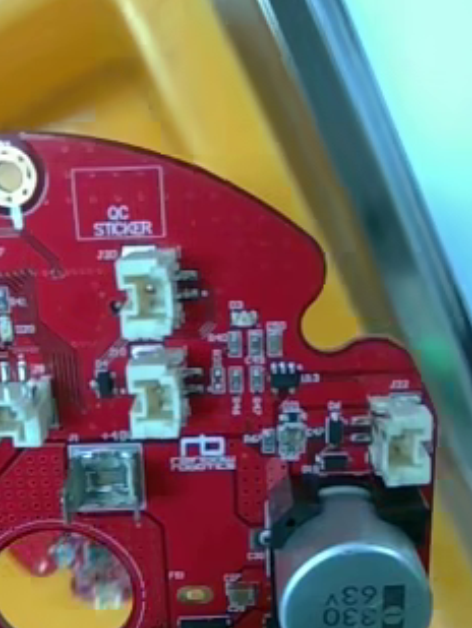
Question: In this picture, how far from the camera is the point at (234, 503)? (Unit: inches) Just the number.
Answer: 4.1

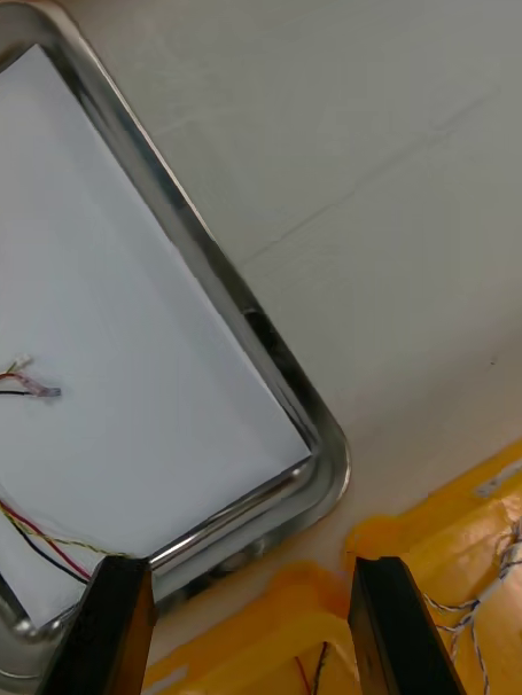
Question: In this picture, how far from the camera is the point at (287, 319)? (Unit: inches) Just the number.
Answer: 11.2

